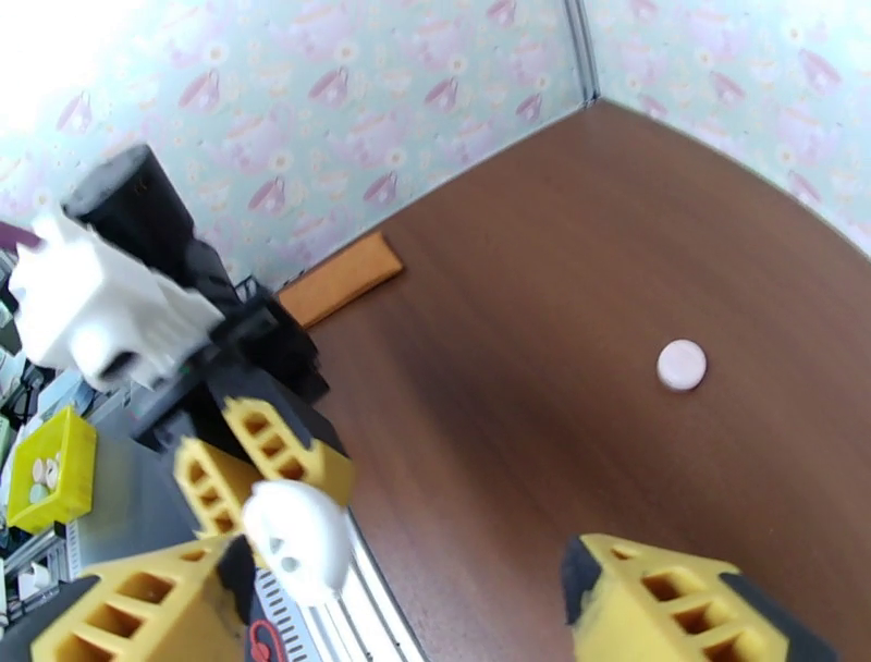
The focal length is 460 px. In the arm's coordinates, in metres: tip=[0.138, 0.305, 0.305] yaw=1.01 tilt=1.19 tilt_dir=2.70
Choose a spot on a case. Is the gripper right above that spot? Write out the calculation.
Case: pixel (296, 539)
Spot straight below the gripper: (523, 619)
Offset right in the image ≈ -0.054 m
Offset up in the image ≈ 0.016 m
Image right, in the arm's axes = (cos(yaw), sin(yaw)) = (cos(1.01), sin(1.01)) = (0.532, 0.847)
Image up, in the arm's axes = (-sin(yaw), cos(yaw)) = (-0.847, 0.532)
Move = offset right × image right + offset up × image up = -0.054 × (0.532, 0.847) + 0.016 × (-0.847, 0.532) = (-0.042, -0.037) m
New position = tip + move = (0.138, 0.305) + (-0.042, -0.037) = (0.096, 0.268) m
Distance to move = √((-0.042)² + (-0.037)²) = 0.056 m
Lined up (within 0.02 m)? 0.056 ≥ 0.02, so no
